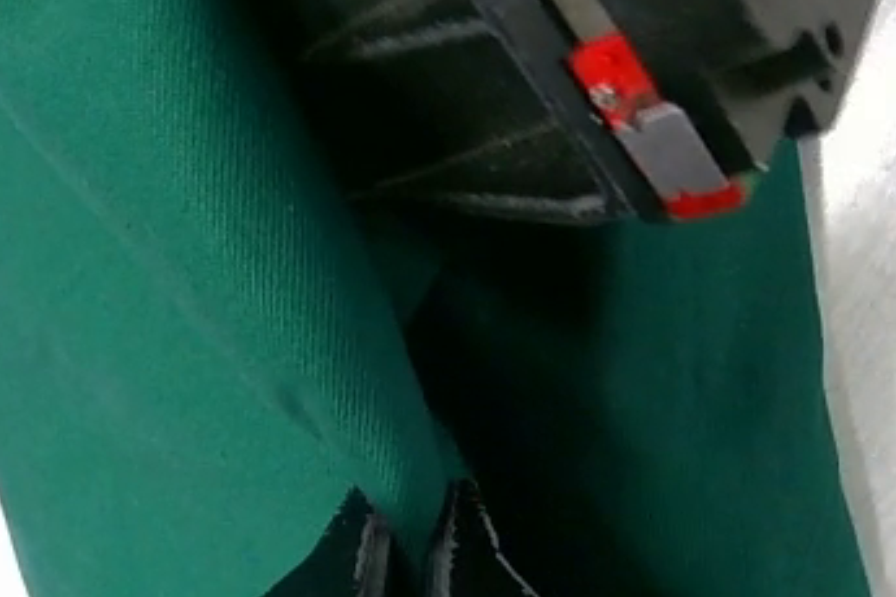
In the approach direction, what's the distance between the fingertips and the green cloth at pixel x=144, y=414? Measure in cm.
Something like 5cm.
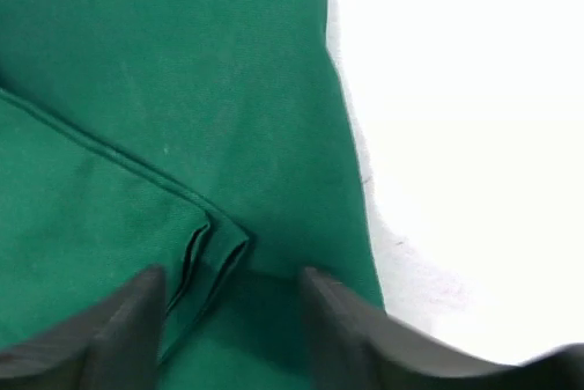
In the approach direction, what's the distance between the fingertips and the green cloth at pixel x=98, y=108? Measure in cm.
Something like 7cm.
